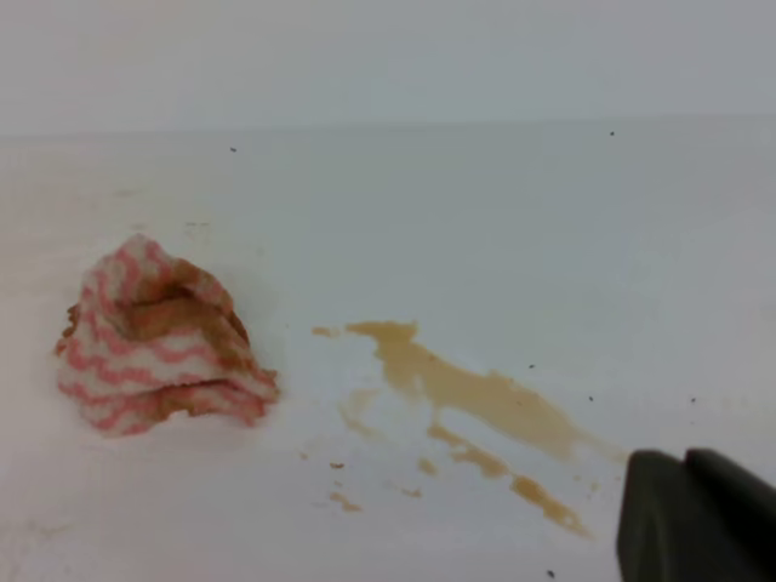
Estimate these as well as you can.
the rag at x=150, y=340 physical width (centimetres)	9.6
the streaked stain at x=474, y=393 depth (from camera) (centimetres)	41.2
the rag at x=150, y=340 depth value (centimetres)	36.3
